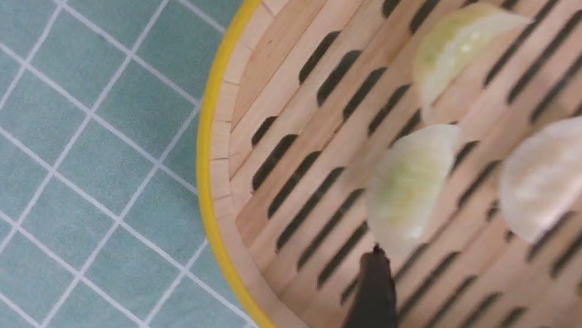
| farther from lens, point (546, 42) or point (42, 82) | point (42, 82) |
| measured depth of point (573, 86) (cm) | 25 |
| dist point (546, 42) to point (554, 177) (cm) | 7 |
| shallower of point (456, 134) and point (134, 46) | point (456, 134) |
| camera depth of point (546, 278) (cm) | 25 |
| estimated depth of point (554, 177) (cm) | 24 |
